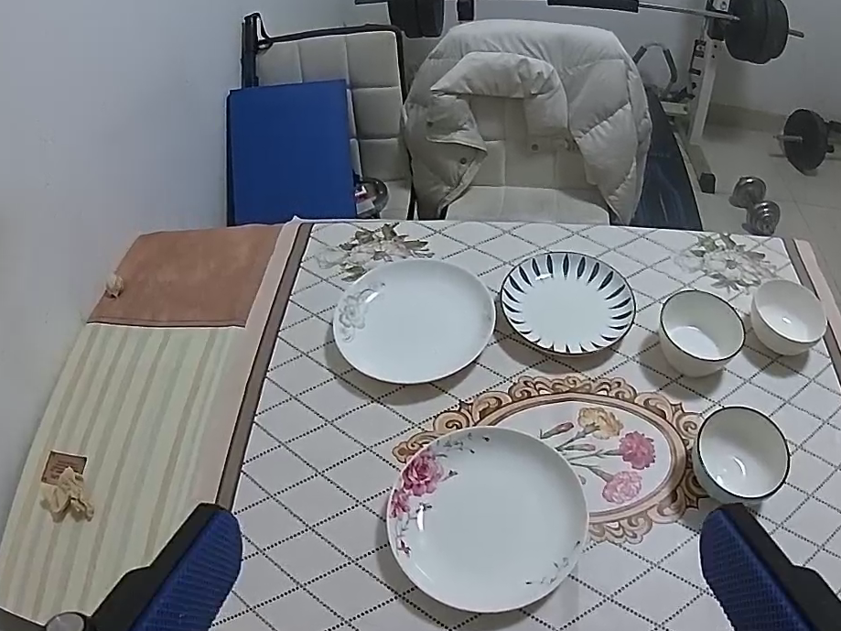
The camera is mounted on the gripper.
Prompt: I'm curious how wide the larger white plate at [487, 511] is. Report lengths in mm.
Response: 202 mm

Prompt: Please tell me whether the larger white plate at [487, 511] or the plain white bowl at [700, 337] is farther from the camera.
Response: The plain white bowl

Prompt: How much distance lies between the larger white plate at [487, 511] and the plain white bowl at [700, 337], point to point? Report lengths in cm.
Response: 36.0 cm

